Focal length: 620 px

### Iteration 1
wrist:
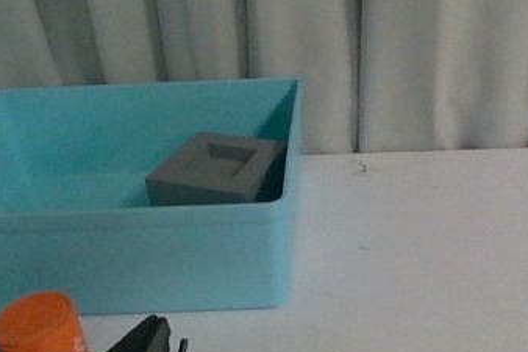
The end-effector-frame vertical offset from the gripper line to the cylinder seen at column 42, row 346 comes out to 19 centimeters down.

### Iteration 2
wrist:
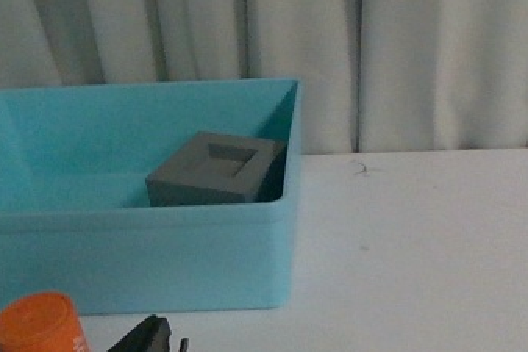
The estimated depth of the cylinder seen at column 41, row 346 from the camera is 35 centimeters.
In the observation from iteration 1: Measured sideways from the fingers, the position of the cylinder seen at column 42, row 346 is 18 centimeters left.

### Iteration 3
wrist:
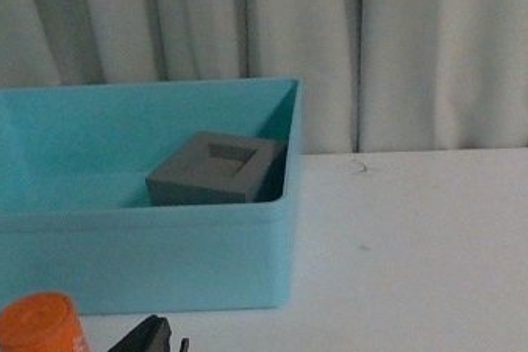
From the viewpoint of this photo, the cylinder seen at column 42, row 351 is 35 centimeters away.
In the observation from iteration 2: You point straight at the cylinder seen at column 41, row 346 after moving 18 centimeters left and 19 centimeters down.
